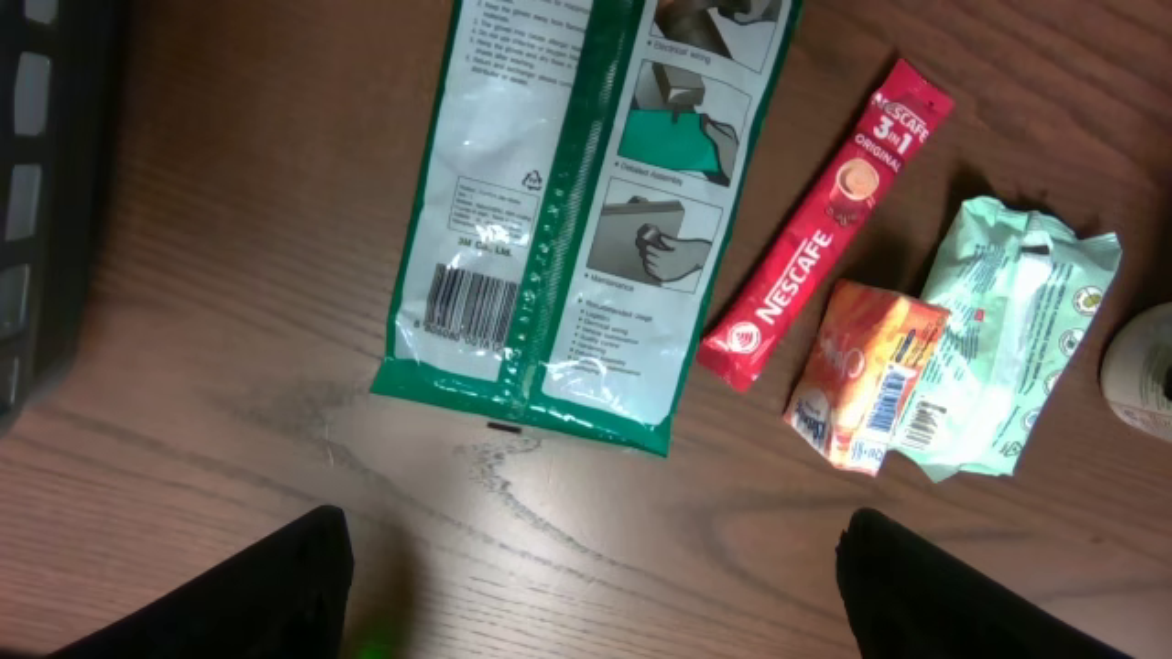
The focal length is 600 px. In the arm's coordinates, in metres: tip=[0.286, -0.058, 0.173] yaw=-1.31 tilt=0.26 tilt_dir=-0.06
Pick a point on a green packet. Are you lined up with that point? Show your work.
Green packet: pixel (1019, 280)
Going straight down, the gripper lands at: (557, 327)
Offset right in the picture ≈ 0.202 m
Offset up in the picture ≈ 0.022 m
Picture right, in the arm's axes = (cos(yaw), sin(yaw)) = (cos(-1.31), sin(-1.31)) = (0.258, -0.966)
Picture up, in the arm's axes = (-sin(yaw), cos(yaw)) = (0.966, 0.258)
Move = offset right · picture right + offset up · picture up = 0.202 · (0.258, -0.966) + 0.022 · (0.966, 0.258) = (0.073, -0.189) m
New position = tip + move = (0.286, -0.058) + (0.073, -0.189) = (0.359, -0.247) m
Length of the move = √(0.073² + (-0.189)²) = 0.203 m
Lined up (within 0.02 m)? 0.203 ≥ 0.02, so no
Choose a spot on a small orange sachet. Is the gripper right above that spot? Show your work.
Small orange sachet: pixel (881, 330)
Going straight down, the gripper lands at: (557, 327)
Offset right in the picture ≈ 0.125 m
Offset up in the picture ≈ 0.005 m
Picture right, in the arm's axes = (cos(yaw), sin(yaw)) = (cos(-1.31), sin(-1.31)) = (0.258, -0.966)
Picture up, in the arm's axes = (-sin(yaw), cos(yaw)) = (0.966, 0.258)
Move = offset right · picture right + offset up · picture up = 0.125 · (0.258, -0.966) + 0.005 · (0.966, 0.258) = (0.037, -0.119) m
New position = tip + move = (0.286, -0.058) + (0.037, -0.119) = (0.323, -0.177) m
Length of the move = √(0.037² + (-0.119)²) = 0.125 m
Lined up (within 0.02 m)? 0.125 ≥ 0.02, so no
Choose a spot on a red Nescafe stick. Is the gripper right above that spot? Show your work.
Red Nescafe stick: pixel (909, 107)
Going straight down, the gripper lands at: (557, 327)
Offset right in the picture ≈ 0.149 m
Offset up in the picture ≈ 0.095 m
Picture right, in the arm's axes = (cos(yaw), sin(yaw)) = (cos(-1.31), sin(-1.31)) = (0.258, -0.966)
Picture up, in the arm's axes = (-sin(yaw), cos(yaw)) = (0.966, 0.258)
Move = offset right · picture right + offset up · picture up = 0.149 · (0.258, -0.966) + 0.095 · (0.966, 0.258) = (0.130, -0.119) m
New position = tip + move = (0.286, -0.058) + (0.130, -0.119) = (0.416, -0.177) m
Length of the move = √(0.130² + (-0.119)²) = 0.176 m
Lined up (within 0.02 m)? 0.176 ≥ 0.02, so no
